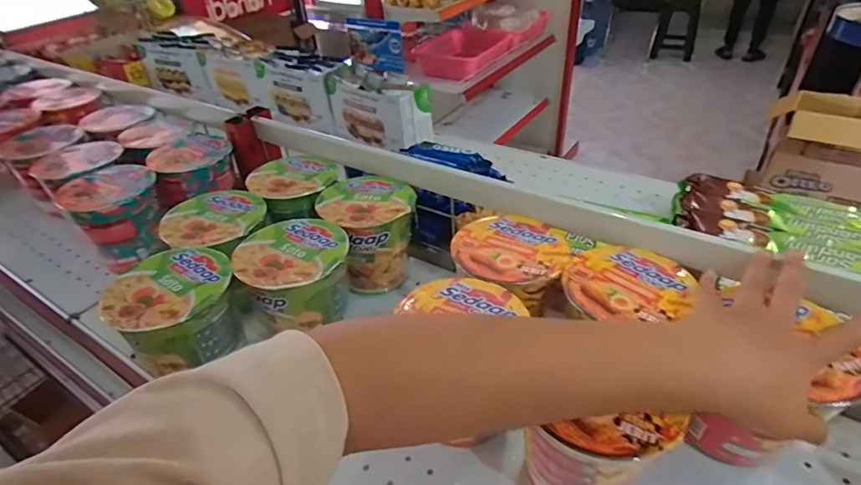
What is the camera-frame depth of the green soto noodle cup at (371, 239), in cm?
56.2
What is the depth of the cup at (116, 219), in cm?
59.6
